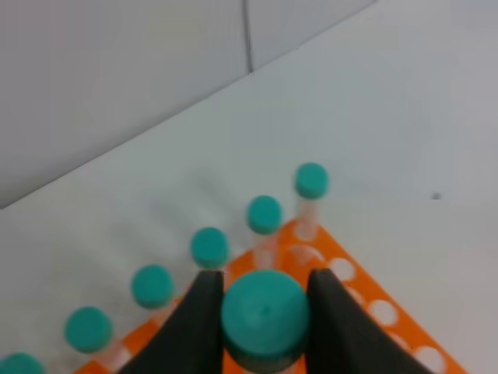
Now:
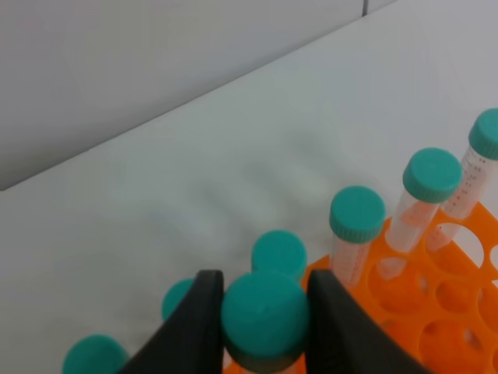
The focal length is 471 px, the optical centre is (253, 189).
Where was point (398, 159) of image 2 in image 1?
[278, 193]
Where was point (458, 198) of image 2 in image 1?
[303, 228]
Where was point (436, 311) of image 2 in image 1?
hidden
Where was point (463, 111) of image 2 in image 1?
[329, 150]
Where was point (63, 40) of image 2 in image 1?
out of view
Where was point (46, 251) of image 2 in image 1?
out of view
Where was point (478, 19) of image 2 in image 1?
[343, 71]
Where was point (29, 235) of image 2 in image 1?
out of view
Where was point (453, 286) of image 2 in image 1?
hidden
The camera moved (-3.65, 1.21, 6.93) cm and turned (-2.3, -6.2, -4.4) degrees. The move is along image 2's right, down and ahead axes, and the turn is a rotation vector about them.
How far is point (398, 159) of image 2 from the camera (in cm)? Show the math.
In image 1: (278, 193)
Lens distortion: small
Corrected for the turn = (278, 193) rotated by (2.3, 6.2, 4.4) degrees = (330, 178)
Shift in x = 330 - 398 = -68 px
Pixels from centre = 330 - 253 = 77 px
Depth = (focal length · move right - pixels from centre · move ahead) / shift = (471 · (-3.65) - 77 · 6.93) / (-68) = (-1719.15 - 533.61) / (-68) = -2252.76 / (-68) = 33.1 cm
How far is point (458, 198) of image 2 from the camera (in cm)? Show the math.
In image 1: (303, 228)
Lens distortion: small
Corrected for the turn = (303, 228) rotated by (2.3, 6.2, 4.4) degrees = (353, 215)
Shift in x = 353 - 458 = -105 px
Pixels from centre = 353 - 253 = 100 px
Depth = (focal length · move right - pixels from centre · move ahead) / shift = (471 · (-3.65) - 100 · 6.93) / (-105) = (-1719.15 - 693) / (-105) = -2412.15 / (-105) = 23.0 cm
